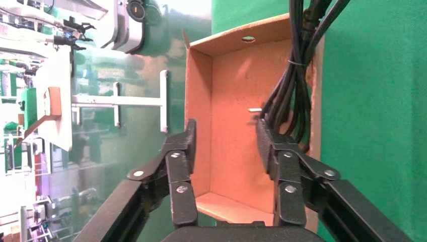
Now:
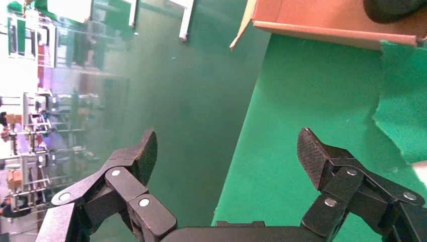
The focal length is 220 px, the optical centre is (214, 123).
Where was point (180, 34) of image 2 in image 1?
[161, 128]
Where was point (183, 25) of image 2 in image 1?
[162, 121]
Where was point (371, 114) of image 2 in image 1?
out of view
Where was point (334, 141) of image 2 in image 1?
out of view
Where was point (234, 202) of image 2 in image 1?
out of view
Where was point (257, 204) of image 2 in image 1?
out of view
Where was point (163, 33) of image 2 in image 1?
[146, 128]
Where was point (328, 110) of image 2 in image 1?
out of view
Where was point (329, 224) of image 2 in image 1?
on the gripper
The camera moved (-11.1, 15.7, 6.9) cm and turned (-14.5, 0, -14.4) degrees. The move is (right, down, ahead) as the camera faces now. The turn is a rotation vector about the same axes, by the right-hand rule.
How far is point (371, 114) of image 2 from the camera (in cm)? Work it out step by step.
In image 1: out of view, so can't triangulate
Depth ≈ 25.4 cm
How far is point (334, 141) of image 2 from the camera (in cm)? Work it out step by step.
In image 1: out of view, so can't triangulate
Depth ≈ 28.3 cm
